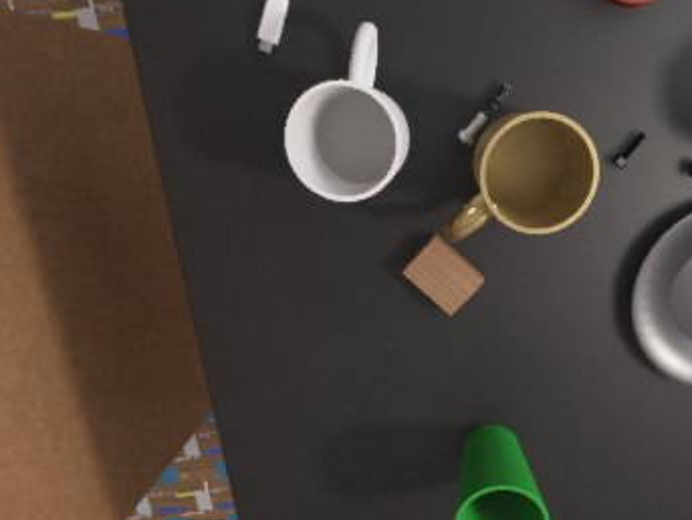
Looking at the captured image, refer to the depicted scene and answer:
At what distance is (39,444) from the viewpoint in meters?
0.751

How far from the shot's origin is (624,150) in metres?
0.460

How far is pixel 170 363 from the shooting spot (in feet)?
3.548

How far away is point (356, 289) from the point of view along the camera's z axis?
1.686 feet

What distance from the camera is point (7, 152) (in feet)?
2.558

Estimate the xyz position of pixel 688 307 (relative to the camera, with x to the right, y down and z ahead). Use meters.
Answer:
(0.271, 0.036, 0.471)

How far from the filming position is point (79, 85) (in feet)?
3.089

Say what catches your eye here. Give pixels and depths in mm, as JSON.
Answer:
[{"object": "plug", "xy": [273, 21], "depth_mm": 474}, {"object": "bolt", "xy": [483, 115], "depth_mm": 462}, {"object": "mug", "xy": [529, 176], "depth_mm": 471}, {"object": "cup", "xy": [499, 512], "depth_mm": 475}, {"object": "block", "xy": [442, 275], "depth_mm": 482}]

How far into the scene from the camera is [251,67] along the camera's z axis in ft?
1.611

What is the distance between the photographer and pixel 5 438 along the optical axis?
0.703m
